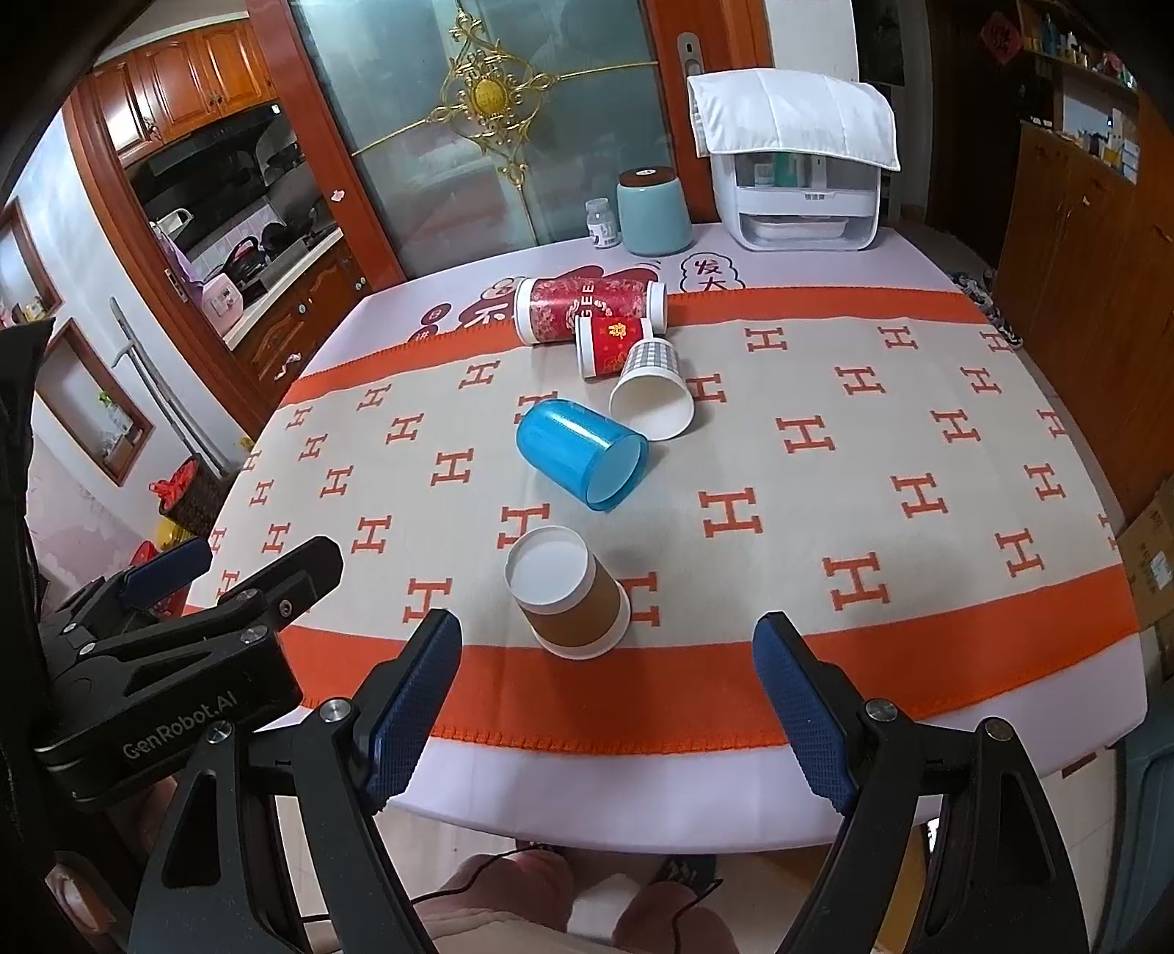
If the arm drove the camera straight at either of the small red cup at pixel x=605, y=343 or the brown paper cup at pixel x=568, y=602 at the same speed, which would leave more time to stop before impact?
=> The small red cup.
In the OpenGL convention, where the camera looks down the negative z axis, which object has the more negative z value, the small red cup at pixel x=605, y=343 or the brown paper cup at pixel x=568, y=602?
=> The small red cup.
